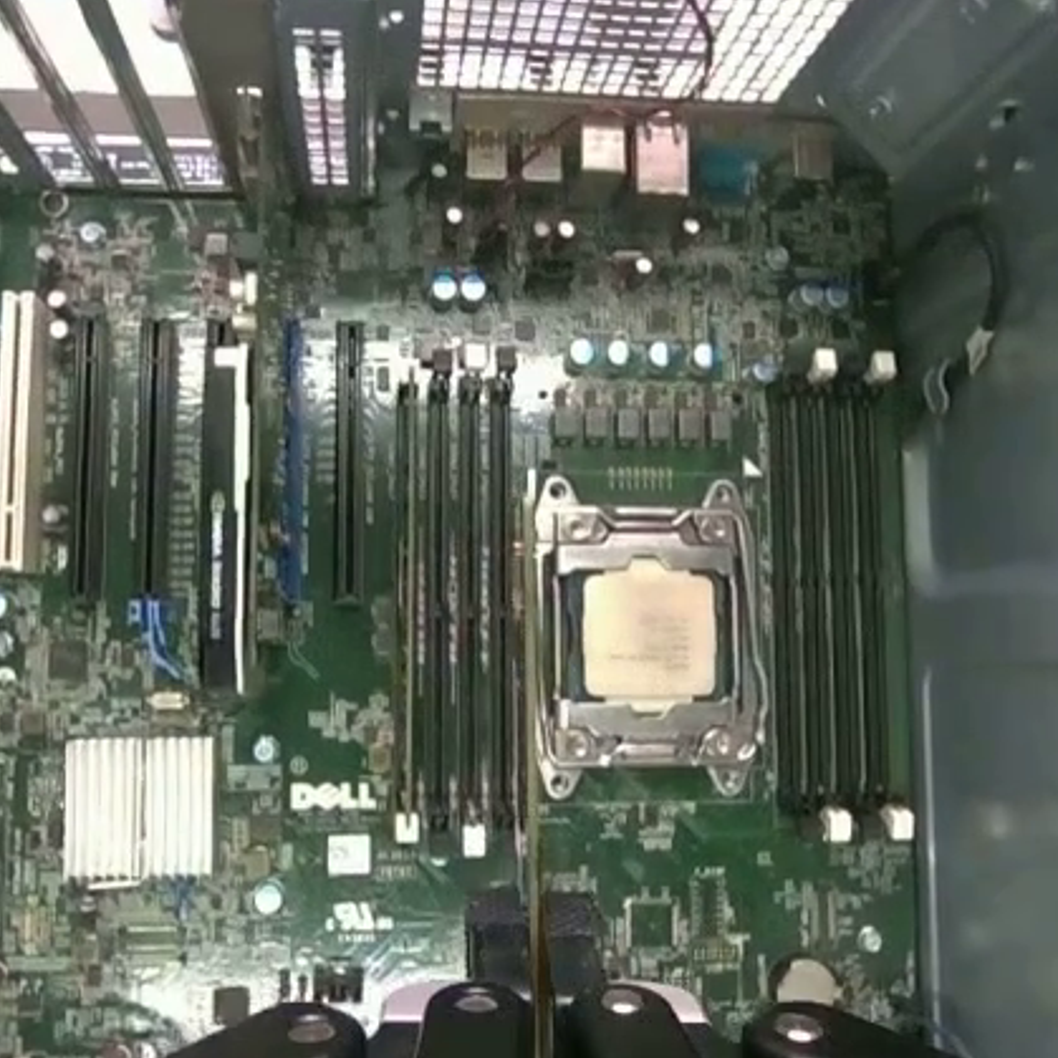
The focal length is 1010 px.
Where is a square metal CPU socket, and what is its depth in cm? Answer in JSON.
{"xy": [652, 675], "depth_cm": 31.8}
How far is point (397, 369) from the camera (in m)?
0.326
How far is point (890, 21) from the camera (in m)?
0.257
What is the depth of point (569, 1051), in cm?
11.6
